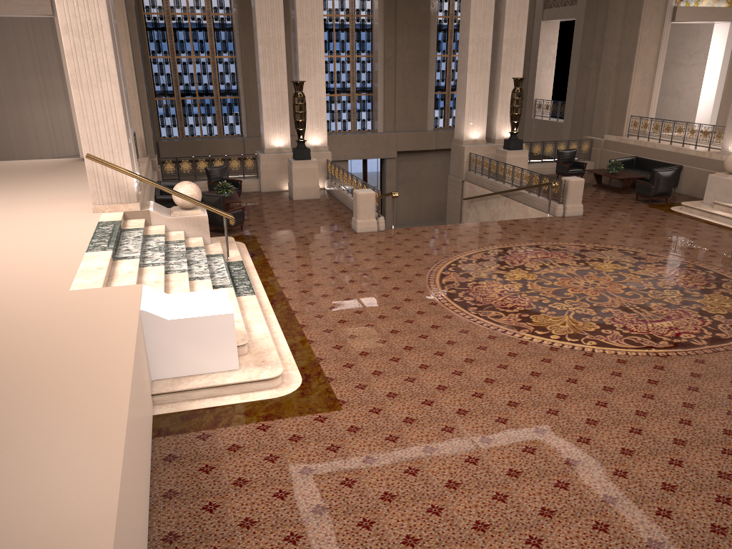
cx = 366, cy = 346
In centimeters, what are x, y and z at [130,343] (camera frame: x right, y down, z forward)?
(-209, -3, 558)

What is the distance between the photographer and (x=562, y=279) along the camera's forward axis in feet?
33.4

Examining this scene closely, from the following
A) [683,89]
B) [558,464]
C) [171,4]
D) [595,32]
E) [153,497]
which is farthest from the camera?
[683,89]

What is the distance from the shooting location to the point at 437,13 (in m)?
23.8

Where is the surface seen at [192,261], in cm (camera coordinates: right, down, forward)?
(-265, -130, 962)

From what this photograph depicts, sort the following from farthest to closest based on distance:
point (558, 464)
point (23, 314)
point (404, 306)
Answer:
point (404, 306) > point (23, 314) > point (558, 464)

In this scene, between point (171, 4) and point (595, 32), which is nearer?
point (595, 32)

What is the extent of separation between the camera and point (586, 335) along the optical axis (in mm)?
8118

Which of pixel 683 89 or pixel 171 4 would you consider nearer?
pixel 171 4

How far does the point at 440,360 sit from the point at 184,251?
180 inches

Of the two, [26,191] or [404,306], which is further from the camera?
[26,191]

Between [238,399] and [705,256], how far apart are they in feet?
29.7

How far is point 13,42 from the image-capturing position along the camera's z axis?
20514 millimetres

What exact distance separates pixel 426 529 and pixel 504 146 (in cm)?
1497

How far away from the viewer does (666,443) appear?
5.82 metres

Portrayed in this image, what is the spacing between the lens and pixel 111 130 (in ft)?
32.8

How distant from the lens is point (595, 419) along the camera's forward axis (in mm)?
6219

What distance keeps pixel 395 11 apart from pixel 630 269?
54.3 feet

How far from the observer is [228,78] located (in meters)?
22.7

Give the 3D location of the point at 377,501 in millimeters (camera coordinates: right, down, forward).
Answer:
(89, 1248, 5082)

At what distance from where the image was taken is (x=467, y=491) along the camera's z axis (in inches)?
204

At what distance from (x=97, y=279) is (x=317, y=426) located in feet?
10.6

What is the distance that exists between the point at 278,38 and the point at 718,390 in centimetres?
1376
